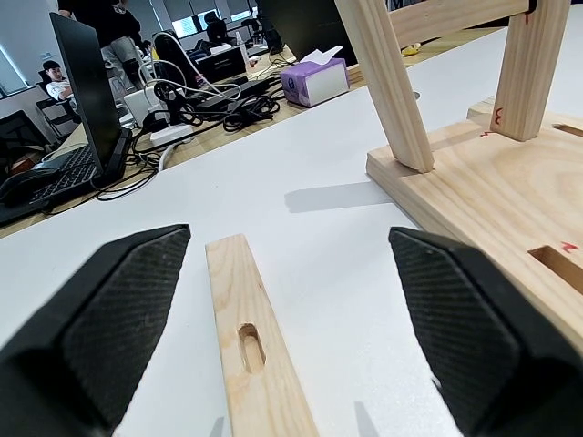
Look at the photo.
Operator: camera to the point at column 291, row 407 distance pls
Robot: 131 millimeters
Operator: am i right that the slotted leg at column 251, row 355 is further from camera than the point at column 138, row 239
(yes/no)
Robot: yes
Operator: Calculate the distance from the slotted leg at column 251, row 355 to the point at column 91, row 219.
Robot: 366 millimeters
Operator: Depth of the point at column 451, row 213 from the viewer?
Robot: 194 millimeters
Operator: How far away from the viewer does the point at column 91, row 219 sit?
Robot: 397 millimeters
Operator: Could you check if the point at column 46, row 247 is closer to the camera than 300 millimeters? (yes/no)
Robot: no
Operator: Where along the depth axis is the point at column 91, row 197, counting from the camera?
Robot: 470 millimeters
